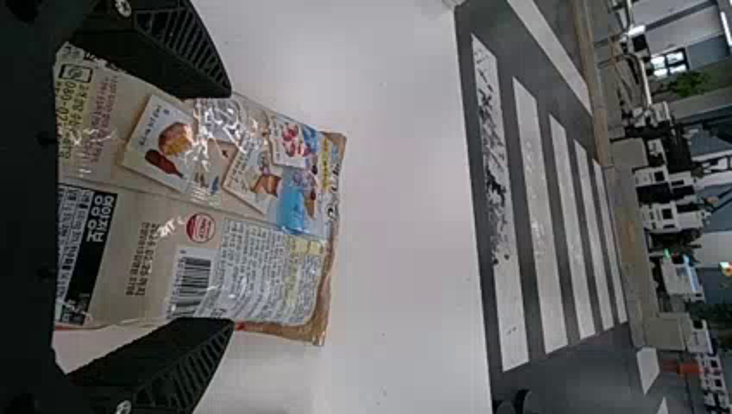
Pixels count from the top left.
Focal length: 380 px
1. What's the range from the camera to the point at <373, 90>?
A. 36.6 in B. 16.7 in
B
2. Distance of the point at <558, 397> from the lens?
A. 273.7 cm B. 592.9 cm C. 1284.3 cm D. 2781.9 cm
A
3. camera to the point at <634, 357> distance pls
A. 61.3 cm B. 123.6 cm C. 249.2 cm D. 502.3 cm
D
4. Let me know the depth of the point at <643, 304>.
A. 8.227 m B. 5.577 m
B
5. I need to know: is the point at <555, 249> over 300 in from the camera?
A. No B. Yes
A
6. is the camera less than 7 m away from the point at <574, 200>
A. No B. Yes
B
